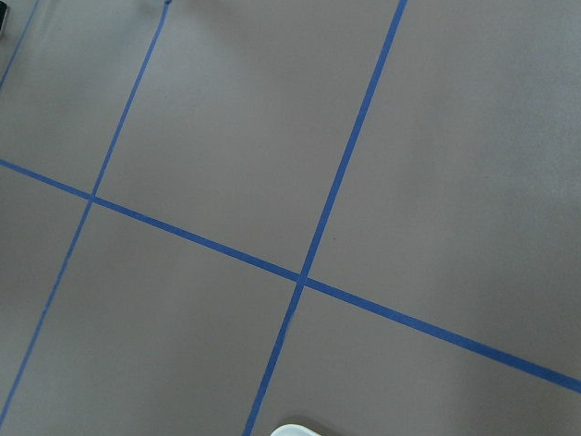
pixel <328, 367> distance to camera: 46.0 centimetres
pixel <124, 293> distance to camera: 60.7 centimetres
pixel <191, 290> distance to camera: 55.8 centimetres
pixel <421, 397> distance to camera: 41.4 centimetres
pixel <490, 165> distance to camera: 43.6 centimetres
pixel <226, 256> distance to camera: 54.7 centimetres
